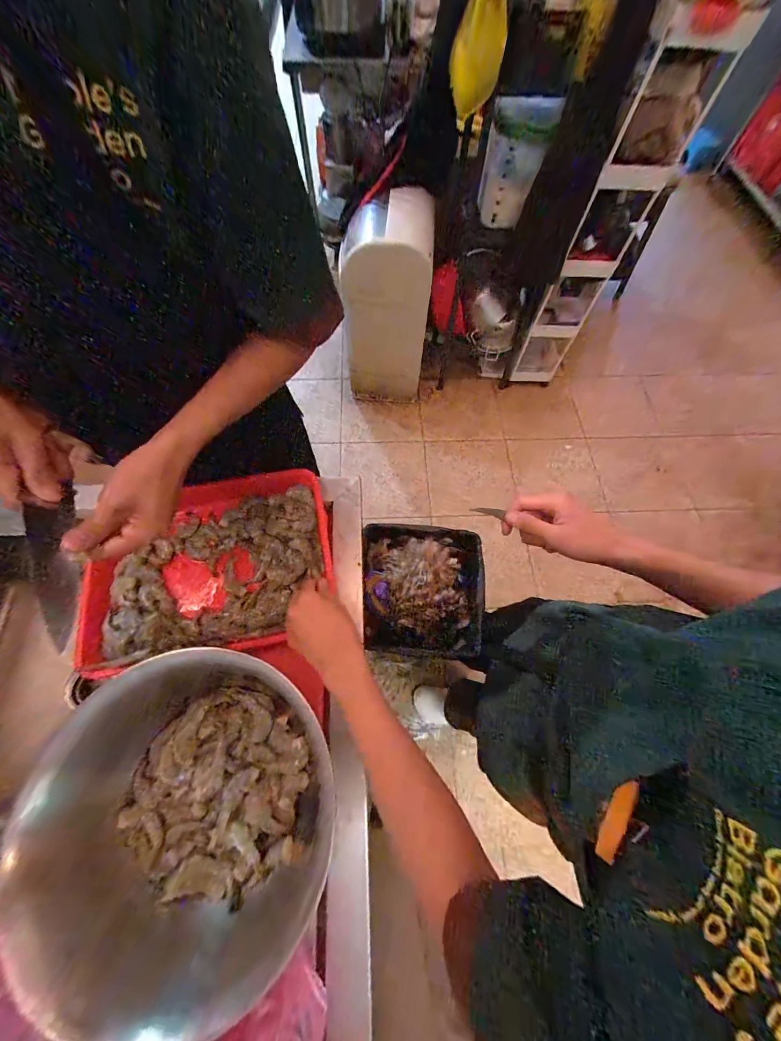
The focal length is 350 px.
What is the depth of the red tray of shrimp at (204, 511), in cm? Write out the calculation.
Edge pixels: (78, 597), (330, 546)
Real size: about 39.9 cm
Apparent size = sqrt((330 - 78)^2 + (597 - 546)^2) = 257 px
Distance from the camera = focal length * real size / apparent size = 350 * 39.9 / 257 = 54.3 cm
